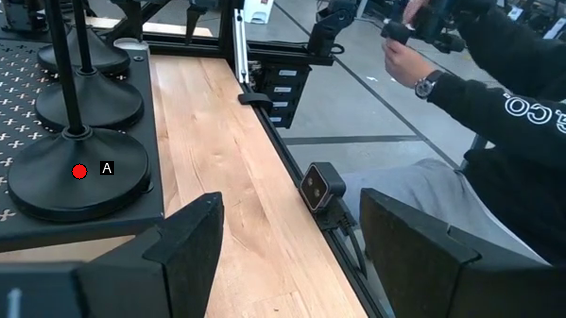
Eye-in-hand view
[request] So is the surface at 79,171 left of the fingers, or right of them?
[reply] Left
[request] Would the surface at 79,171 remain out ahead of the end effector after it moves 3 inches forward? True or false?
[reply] False
